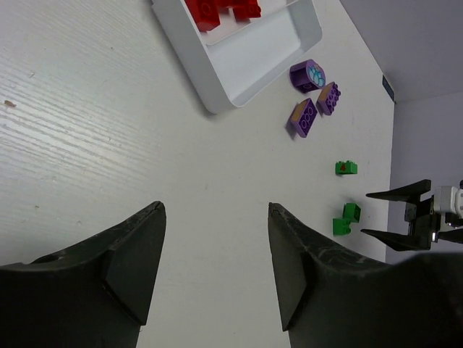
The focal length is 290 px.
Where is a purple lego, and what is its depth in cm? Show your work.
Position in the image: (307, 76)
Opposite edges: (302, 62), (312, 90)
Size in the image = √((312 − 302)² + (90 − 62)²) = 30 px
True size ≈ 5.0 cm
Depth = focal length × true size / size in the image = 290 × 5.0 / 30 = 48.3 cm
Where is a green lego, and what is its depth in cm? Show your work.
Position in the image: (348, 167)
Opposite edges: (336, 167), (357, 167)
Size in the image = 357 − 336 = 21 px
True size ≈ 4.0 cm
Depth = focal length × true size / size in the image = 290 × 4.0 / 21 = 55.2 cm
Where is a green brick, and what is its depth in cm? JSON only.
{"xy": [341, 225], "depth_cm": 54.5}
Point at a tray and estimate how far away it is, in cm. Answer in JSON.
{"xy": [230, 61], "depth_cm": 36.9}
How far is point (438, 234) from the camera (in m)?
0.464
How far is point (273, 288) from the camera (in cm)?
42.0
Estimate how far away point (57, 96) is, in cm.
23.2
